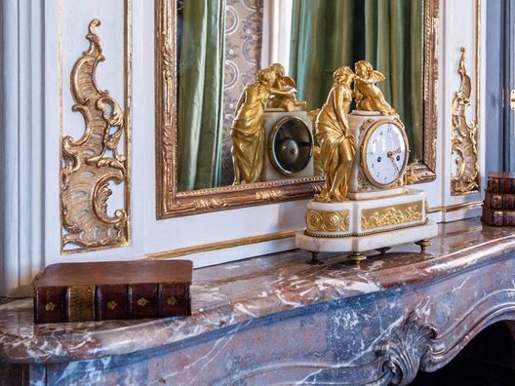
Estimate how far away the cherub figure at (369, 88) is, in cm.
209.6
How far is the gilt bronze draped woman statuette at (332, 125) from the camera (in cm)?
198.1
